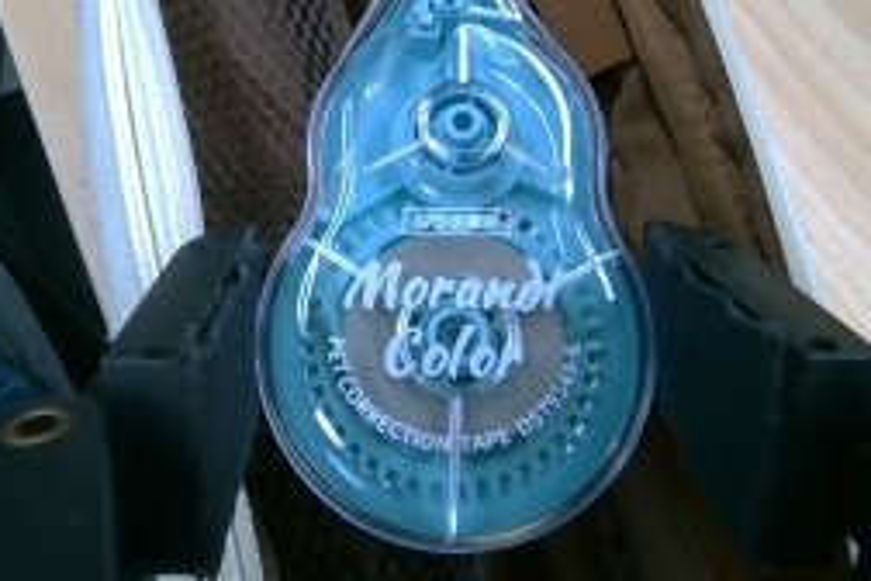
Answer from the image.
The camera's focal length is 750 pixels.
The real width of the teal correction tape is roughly 39 millimetres.
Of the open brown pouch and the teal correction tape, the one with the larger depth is the open brown pouch.
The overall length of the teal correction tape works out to 60 millimetres.
